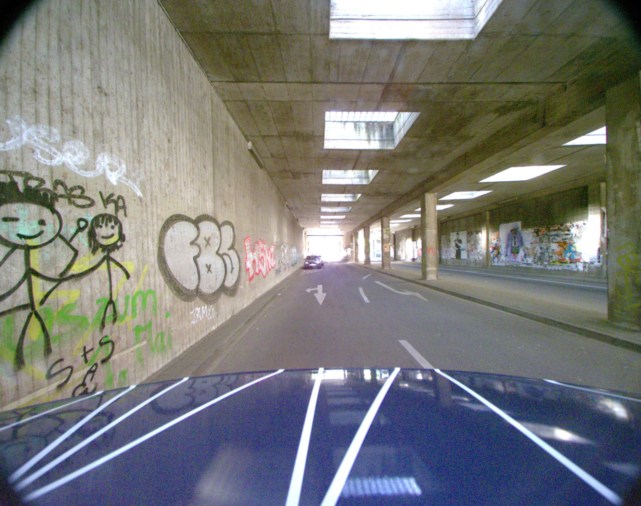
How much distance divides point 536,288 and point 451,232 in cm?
1472

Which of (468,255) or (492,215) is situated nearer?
(492,215)

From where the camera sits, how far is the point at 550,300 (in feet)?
22.9

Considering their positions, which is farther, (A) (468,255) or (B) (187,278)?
(A) (468,255)

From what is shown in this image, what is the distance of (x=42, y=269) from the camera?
1.74 meters

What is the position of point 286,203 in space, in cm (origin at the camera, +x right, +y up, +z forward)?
(-229, 338, 1460)

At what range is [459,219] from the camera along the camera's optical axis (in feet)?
69.4

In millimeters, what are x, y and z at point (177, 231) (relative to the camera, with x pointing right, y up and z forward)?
(-2166, 360, 3371)

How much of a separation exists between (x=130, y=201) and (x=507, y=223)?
20.5 meters

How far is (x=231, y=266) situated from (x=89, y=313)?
11.0 ft

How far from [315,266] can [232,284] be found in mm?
16758

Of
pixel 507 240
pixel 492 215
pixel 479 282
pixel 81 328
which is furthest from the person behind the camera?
pixel 492 215

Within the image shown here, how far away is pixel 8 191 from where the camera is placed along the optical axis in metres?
1.56

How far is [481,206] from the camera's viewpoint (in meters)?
17.5

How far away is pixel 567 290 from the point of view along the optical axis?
863 centimetres

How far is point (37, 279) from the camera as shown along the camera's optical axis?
171 cm

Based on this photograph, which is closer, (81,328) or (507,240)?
(81,328)

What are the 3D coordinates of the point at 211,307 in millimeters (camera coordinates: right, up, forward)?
(-2149, -1011, 4386)

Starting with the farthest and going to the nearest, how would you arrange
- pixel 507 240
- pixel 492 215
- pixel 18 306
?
pixel 492 215 > pixel 507 240 > pixel 18 306

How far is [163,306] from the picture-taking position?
3050mm

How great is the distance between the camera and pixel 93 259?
213 centimetres

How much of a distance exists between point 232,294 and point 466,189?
12.6 meters

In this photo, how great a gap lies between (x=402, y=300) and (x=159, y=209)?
7.09 m
